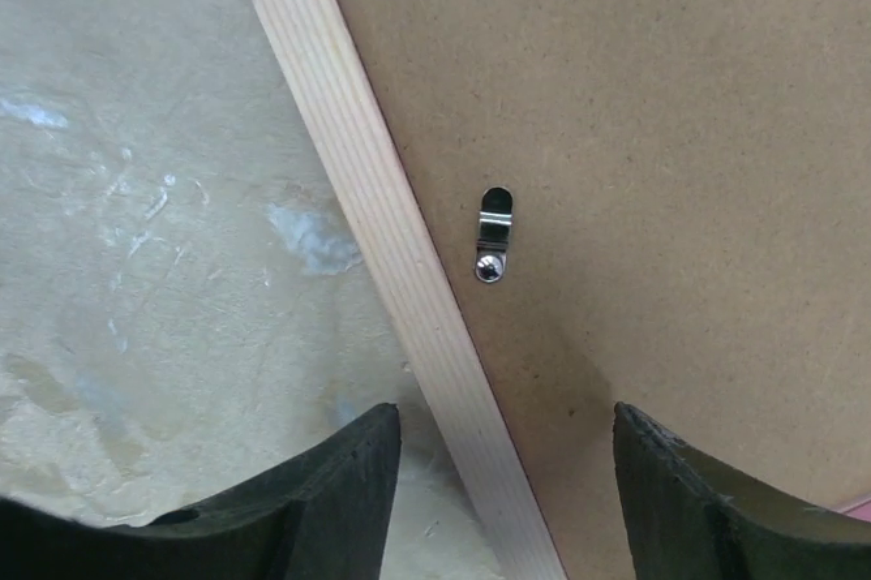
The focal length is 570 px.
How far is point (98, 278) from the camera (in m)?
0.135
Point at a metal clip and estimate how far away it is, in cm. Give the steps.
Position in the image: (493, 236)
Edges: (488, 282), (498, 188)
Size in pixels = √((498 − 488)² + (282 − 188)²) = 95 px
True size ≈ 2.3 cm
Depth = focal length × true size / size in pixels = 570 × 2.3 / 95 = 13.8 cm
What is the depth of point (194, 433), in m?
0.149
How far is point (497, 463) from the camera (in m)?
0.147
